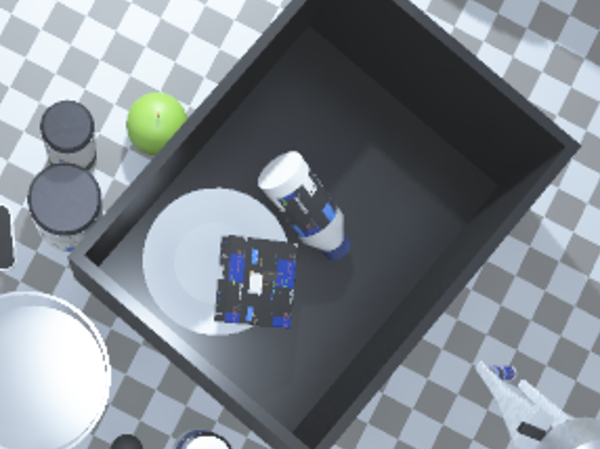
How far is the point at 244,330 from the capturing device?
108.0cm

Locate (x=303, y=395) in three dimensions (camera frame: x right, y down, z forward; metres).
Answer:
(0.004, 0.186, 1.079)

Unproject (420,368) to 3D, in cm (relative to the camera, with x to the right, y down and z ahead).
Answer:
(13.2, 15.9, 111.2)

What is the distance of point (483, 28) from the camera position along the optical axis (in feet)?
3.921

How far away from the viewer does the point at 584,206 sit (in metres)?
1.179

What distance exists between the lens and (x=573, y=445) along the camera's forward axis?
30.83 inches

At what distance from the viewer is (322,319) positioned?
1098 mm

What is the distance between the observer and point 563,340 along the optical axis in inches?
45.13

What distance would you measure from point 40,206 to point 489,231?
1.435 feet

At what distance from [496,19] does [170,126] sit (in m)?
0.404

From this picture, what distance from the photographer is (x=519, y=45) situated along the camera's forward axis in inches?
47.21

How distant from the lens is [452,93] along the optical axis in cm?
106.4

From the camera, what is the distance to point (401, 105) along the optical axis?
1.158 meters

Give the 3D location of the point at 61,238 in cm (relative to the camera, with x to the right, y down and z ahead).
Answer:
(-23.7, 1.2, 97.3)
